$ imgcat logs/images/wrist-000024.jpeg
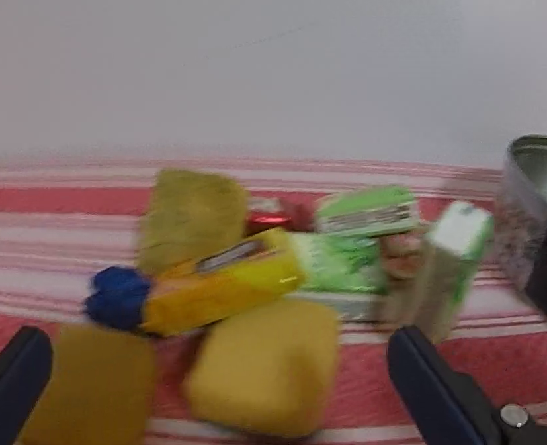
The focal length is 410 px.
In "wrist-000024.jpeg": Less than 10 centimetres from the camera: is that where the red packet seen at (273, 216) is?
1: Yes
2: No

2: No

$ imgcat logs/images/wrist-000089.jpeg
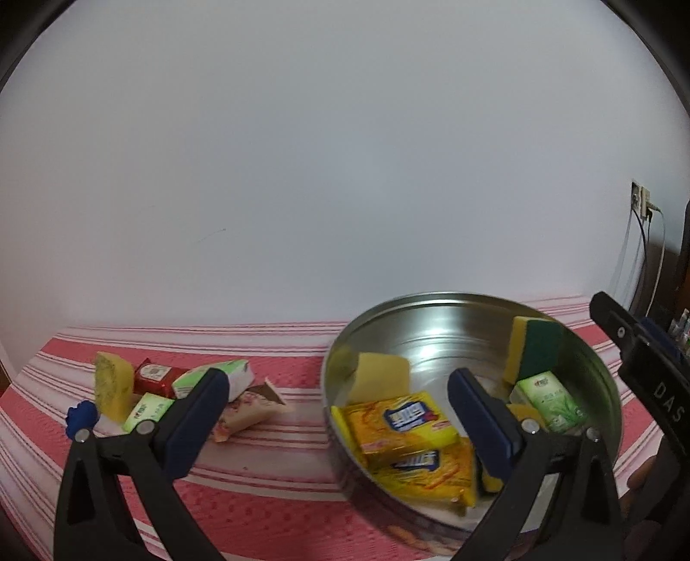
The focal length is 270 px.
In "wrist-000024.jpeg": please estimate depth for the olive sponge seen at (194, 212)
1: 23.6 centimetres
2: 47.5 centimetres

1: 23.6 centimetres

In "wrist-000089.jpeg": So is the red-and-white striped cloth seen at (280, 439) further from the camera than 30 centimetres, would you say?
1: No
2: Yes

1: No

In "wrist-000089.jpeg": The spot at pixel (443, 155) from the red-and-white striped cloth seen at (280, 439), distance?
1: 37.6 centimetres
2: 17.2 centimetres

1: 37.6 centimetres

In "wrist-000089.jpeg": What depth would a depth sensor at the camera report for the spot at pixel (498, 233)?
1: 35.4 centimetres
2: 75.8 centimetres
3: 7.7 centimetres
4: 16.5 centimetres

1: 35.4 centimetres

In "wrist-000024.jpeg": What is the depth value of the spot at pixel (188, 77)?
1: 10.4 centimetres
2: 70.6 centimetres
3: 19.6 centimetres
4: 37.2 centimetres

4: 37.2 centimetres

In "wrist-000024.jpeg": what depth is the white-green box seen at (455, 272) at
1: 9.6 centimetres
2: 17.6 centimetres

2: 17.6 centimetres

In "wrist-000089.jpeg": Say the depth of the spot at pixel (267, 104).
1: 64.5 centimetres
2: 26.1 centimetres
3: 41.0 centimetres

2: 26.1 centimetres

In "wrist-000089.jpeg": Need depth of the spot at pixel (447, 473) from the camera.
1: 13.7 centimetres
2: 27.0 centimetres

1: 13.7 centimetres

